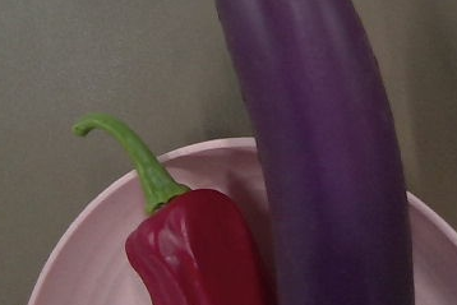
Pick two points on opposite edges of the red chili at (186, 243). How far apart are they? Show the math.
Actual size ≈ 4.0 cm
Opposite edges: (132, 266), (242, 220)
Size in the image = √((242 − 132)² + (266 − 220)²) = 119 px
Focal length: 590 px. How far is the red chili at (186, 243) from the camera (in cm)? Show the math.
Depth = focal length × actual size / size in the image = 590 × 4.0 / 119 = 19.8 cm
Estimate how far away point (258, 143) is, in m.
0.141
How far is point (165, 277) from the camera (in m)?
0.195
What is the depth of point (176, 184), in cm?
21.8
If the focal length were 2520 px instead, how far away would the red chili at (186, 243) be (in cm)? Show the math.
Depth = focal length × actual size / size in the image = 2520 × 4.0 / 119 = 84.7 cm
